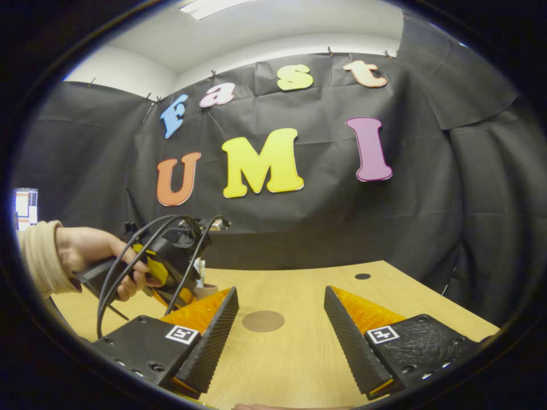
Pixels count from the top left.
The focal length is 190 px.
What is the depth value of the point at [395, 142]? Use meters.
0.592 m
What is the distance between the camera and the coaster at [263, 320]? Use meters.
0.337 m
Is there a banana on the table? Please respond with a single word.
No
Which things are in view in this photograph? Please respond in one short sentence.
The photograph shows colourful letters on a black curtain, a wooden table, a hand holding a device with black cables, a round brown patch on the table, and two gripper fingers with square markers.
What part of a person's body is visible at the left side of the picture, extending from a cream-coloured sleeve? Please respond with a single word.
Hand
